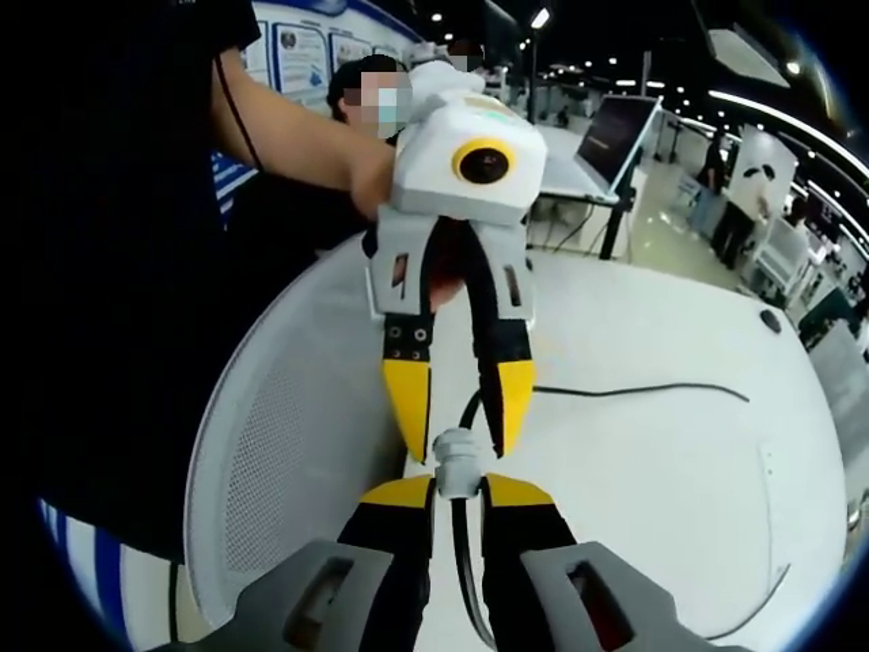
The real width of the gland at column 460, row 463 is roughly 0.017 m.
